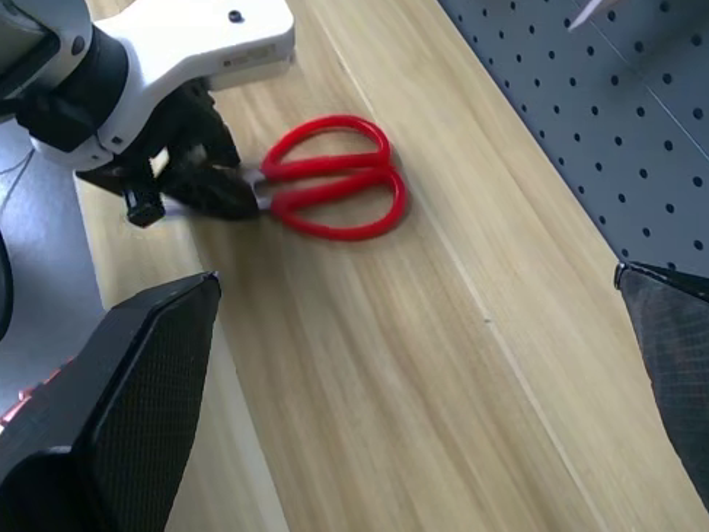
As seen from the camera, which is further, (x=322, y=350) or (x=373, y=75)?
(x=373, y=75)

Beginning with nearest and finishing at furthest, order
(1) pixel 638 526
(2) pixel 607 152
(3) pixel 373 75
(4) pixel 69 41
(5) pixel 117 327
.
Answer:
(5) pixel 117 327 → (4) pixel 69 41 → (1) pixel 638 526 → (2) pixel 607 152 → (3) pixel 373 75

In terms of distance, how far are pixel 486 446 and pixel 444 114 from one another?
218 mm

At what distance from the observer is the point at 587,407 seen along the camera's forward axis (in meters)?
0.304

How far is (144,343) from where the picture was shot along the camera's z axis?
7.4 cm

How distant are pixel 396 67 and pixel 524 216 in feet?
0.473

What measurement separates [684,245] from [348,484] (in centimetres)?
20.9

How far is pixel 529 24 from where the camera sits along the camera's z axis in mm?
351

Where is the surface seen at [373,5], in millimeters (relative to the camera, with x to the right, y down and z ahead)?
(15, -203, 436)

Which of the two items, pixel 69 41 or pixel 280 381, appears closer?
pixel 69 41

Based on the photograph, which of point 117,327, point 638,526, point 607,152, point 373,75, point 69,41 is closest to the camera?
point 117,327

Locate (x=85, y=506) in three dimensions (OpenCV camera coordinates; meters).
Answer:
(-0.030, 0.027, 0.065)

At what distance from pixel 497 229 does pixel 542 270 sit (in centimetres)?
3.6

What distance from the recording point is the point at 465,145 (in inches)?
14.87

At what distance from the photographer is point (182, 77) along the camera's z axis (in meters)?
0.231

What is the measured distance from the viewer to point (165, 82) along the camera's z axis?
229 millimetres

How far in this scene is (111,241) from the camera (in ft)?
1.049

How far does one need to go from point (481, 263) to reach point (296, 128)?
14.3cm

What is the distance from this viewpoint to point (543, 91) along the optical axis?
36.0cm

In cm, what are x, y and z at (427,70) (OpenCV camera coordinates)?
(5.3, -14.1, 40.8)

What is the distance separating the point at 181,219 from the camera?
33.1cm

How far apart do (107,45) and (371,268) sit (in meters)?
0.174

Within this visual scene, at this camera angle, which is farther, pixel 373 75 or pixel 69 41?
pixel 373 75
